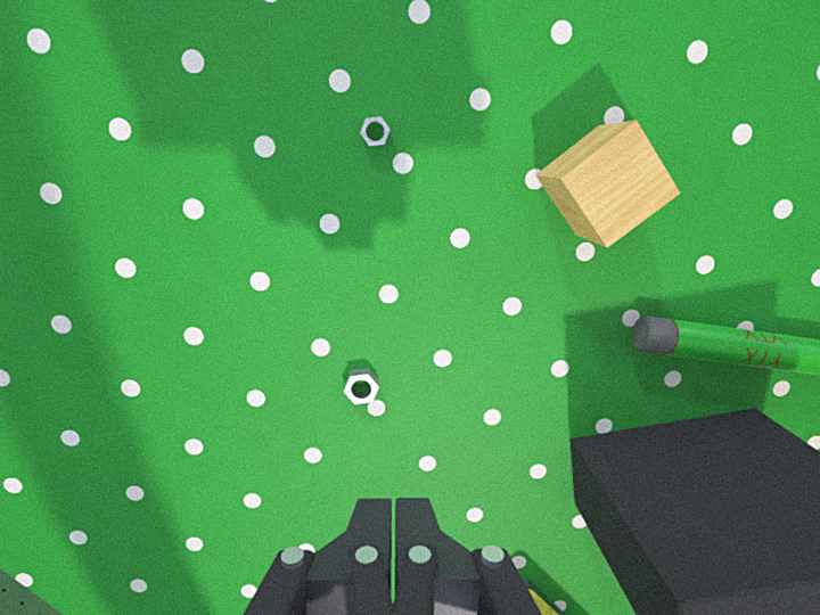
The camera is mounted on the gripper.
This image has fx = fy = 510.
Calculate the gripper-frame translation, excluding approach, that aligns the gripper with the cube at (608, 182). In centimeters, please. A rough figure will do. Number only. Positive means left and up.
(-7, 8)

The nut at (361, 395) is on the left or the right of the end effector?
left

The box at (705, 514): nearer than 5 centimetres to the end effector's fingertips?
Nope.

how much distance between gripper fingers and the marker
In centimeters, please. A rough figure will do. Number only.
16

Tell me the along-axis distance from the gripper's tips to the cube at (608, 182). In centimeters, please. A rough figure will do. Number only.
7

